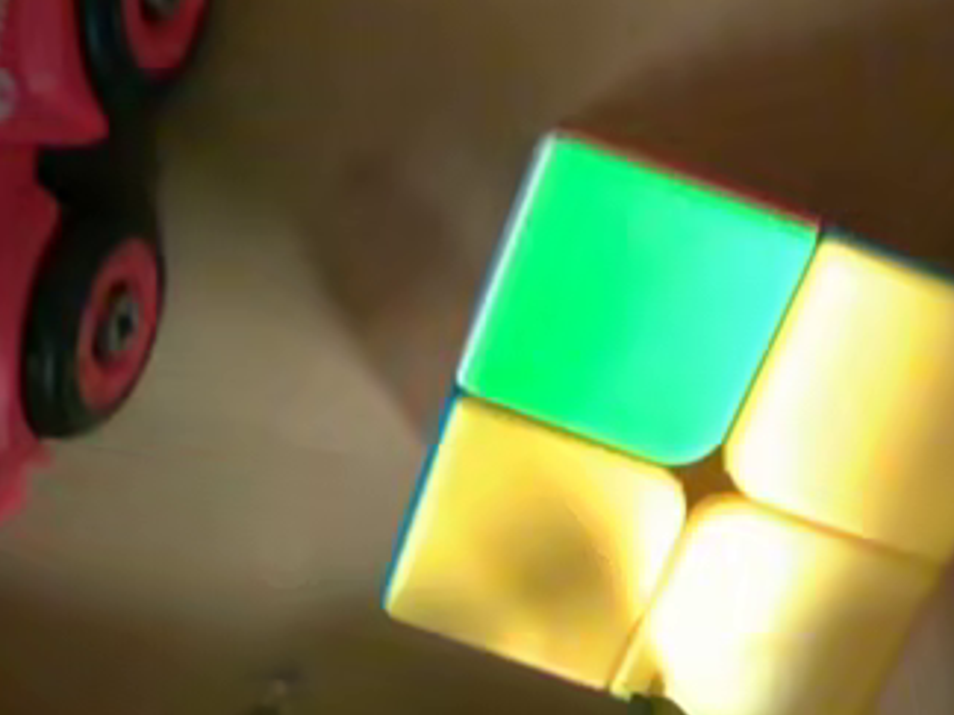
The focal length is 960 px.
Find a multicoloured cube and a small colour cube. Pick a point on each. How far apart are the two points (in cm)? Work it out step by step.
Multicoloured cube: pixel (696, 333), depth ≈ 9.0 cm
Small colour cube: pixel (652, 266), depth ≈ 8.8 cm
Difference across the image ≈ 0.8 cm
Depth difference = 9.0 − 8.8 = 0.2 cm
Straight-line distance = √(difference across the image² + depth difference²) = √(0.8² + 0.2²) = 0.8 cm
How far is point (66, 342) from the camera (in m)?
0.114
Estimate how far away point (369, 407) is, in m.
0.144
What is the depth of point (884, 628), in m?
0.097
